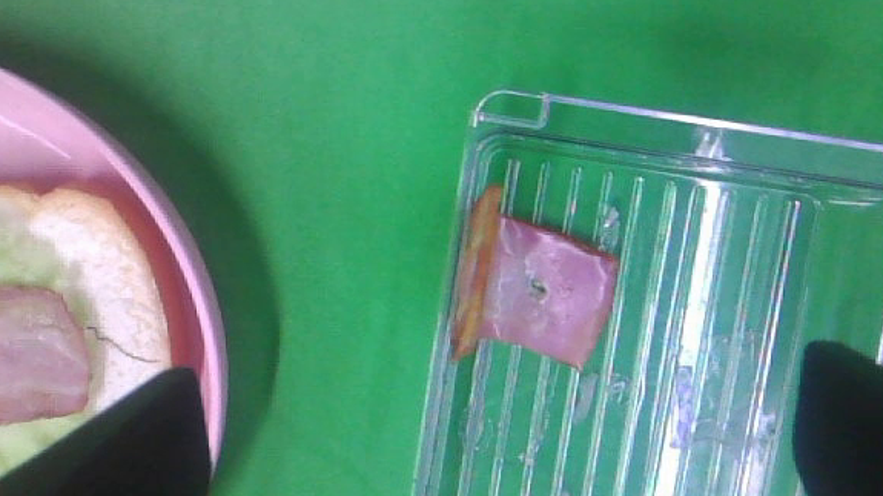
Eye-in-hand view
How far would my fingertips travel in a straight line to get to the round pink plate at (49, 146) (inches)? I estimate 7.6 in.
